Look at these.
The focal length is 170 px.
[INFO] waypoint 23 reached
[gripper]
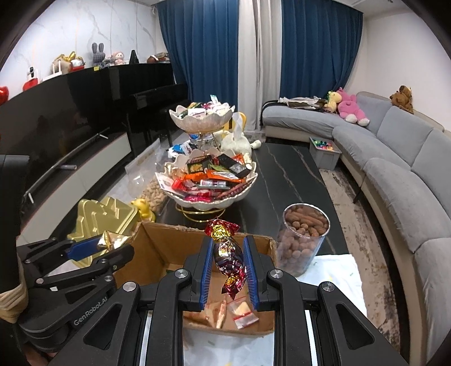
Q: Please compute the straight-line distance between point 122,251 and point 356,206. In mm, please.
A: 1434 mm
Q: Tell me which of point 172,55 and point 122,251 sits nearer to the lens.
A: point 122,251
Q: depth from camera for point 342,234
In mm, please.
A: 427 mm
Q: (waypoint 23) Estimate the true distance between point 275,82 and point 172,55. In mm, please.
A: 1590 mm
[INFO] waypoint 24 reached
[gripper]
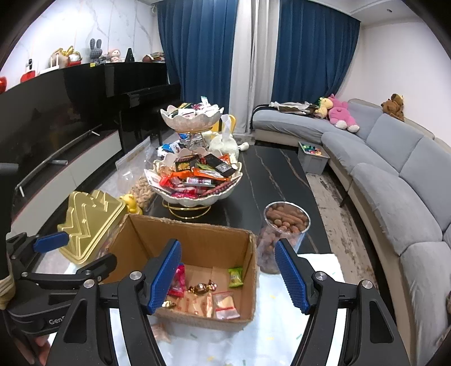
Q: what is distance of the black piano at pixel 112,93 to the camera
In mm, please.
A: 1250 mm
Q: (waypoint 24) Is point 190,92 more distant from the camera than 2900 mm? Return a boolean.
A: false
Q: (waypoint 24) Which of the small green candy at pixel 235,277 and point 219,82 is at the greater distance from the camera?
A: point 219,82
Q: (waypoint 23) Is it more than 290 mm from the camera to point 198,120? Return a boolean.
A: true
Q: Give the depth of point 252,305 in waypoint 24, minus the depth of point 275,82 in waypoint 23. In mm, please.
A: -1825 mm
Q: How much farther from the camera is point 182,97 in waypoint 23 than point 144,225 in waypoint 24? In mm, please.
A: 1807 mm
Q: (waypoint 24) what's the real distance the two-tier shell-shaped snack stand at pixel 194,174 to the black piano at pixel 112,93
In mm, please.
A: 1660 mm
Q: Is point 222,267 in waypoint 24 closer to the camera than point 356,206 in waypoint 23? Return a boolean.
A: true
